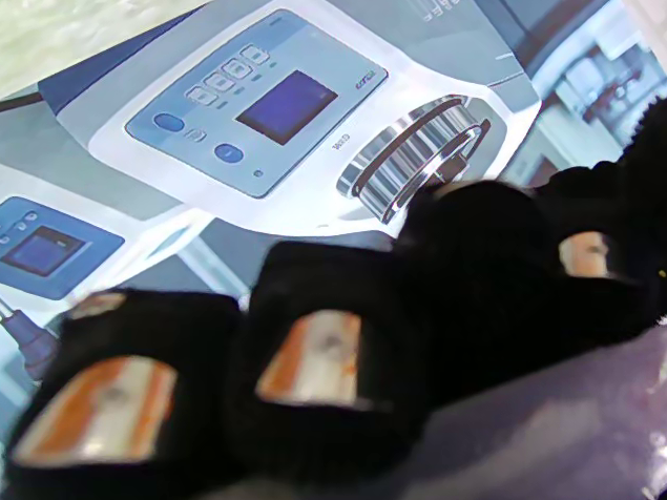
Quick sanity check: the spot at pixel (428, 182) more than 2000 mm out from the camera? No.
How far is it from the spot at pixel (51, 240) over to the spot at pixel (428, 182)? 476 mm.
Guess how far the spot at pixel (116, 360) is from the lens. 74 mm.
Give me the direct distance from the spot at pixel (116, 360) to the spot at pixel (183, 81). 673 mm.
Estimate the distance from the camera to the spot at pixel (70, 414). 70 mm.
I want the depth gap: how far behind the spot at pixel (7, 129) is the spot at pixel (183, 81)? 97 mm.
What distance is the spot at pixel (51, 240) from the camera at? 587 mm.
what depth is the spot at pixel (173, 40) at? 708 mm.
